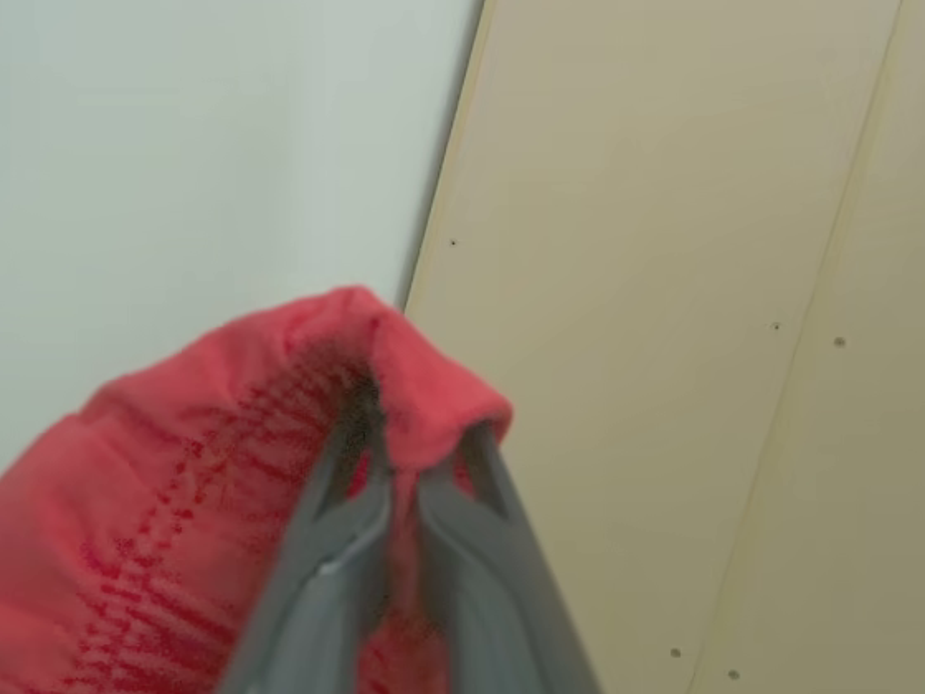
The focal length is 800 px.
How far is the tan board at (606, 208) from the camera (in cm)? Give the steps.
Real size: about 46.6 cm
Opposite edges: (445, 166), (816, 264)
Apparent size = sqrt((816 - 445)^2 + (264 - 166)^2) = 384 px
Distance = focal length * real size / apparent size = 800 * 46.6 / 384 = 97.1 cm
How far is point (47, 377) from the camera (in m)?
0.670
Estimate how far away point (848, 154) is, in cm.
86.6
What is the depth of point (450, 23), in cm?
101.6
